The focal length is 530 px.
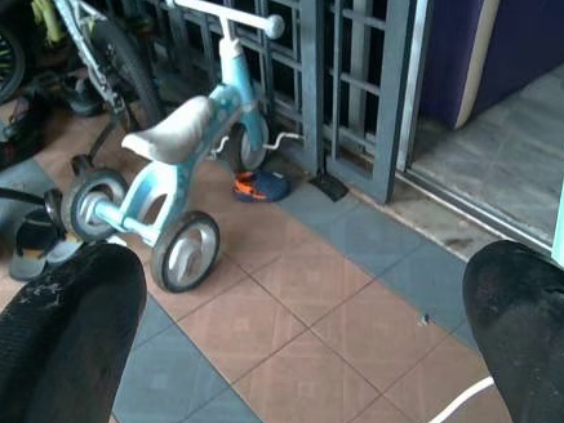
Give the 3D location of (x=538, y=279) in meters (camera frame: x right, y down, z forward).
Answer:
(0.039, 0.010, 0.080)

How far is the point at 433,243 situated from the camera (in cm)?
120.0

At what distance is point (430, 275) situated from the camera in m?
1.131

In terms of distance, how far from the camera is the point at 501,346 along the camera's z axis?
0.084m

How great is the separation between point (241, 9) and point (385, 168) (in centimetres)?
55.2

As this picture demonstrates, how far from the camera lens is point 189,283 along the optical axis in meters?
1.114

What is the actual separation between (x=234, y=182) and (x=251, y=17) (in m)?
0.419

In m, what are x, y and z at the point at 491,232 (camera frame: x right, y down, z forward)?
(0.481, 0.050, 1.203)

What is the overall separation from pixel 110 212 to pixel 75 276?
1187 millimetres

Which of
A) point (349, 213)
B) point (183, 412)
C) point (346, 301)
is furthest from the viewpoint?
point (349, 213)

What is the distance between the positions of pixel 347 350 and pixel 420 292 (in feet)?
0.698

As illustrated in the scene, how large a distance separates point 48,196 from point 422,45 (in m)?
0.939

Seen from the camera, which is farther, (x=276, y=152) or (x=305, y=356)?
(x=276, y=152)

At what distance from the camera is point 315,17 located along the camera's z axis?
1.131 metres

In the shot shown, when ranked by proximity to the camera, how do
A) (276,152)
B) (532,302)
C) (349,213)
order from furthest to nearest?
(276,152), (349,213), (532,302)

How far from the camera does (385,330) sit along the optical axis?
3.392 ft

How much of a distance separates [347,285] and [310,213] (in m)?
0.245

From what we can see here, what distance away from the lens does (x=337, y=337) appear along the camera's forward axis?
40.63 inches

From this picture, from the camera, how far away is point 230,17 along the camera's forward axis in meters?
1.141

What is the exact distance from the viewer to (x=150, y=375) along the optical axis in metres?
0.996

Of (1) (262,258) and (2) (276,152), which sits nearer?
(1) (262,258)

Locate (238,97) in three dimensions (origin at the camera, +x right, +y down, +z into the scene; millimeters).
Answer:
(-104, -269, 1257)

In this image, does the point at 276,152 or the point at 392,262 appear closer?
the point at 392,262
